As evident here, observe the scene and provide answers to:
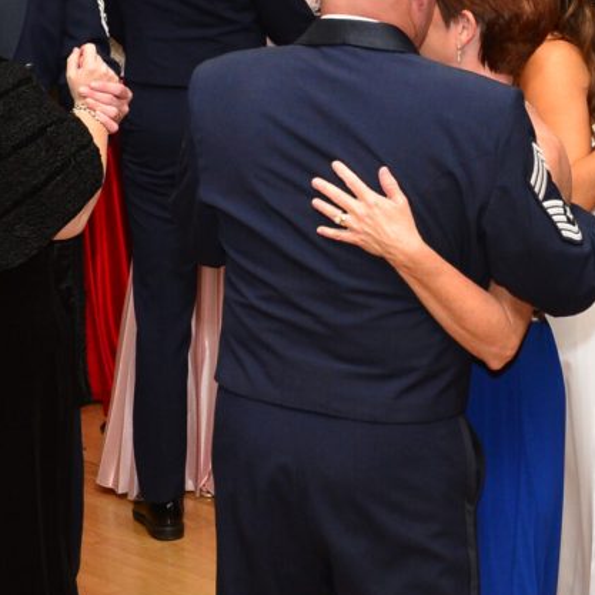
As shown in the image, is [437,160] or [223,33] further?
[223,33]

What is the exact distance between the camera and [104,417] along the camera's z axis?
19.6 feet

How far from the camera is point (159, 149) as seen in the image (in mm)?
5021

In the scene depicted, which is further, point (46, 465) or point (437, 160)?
point (46, 465)

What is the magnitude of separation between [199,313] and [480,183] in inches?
103

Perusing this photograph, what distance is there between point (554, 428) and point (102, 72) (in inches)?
38.2

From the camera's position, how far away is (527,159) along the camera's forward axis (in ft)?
8.90

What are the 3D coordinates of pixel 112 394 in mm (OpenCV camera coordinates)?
(-481, 252, 5681)

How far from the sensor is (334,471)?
274 centimetres

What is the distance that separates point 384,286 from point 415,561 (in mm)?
360

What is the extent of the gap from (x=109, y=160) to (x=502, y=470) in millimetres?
2879

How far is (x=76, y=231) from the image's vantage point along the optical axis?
11.8 feet

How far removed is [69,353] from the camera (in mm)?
3781

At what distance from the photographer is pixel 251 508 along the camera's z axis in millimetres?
2814

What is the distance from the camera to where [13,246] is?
3.47 metres

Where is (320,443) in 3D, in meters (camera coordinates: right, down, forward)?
(0.03, 0.18, 2.74)

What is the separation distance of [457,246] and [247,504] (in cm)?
43

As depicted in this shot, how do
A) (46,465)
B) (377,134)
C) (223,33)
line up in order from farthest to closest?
(223,33) → (46,465) → (377,134)

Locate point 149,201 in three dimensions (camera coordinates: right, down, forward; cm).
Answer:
(-34, -22, 508)

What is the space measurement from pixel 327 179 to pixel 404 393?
11.3 inches

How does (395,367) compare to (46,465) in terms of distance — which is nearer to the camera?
(395,367)

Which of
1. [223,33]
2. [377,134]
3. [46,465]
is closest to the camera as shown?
[377,134]

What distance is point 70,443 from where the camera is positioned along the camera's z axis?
3861 mm
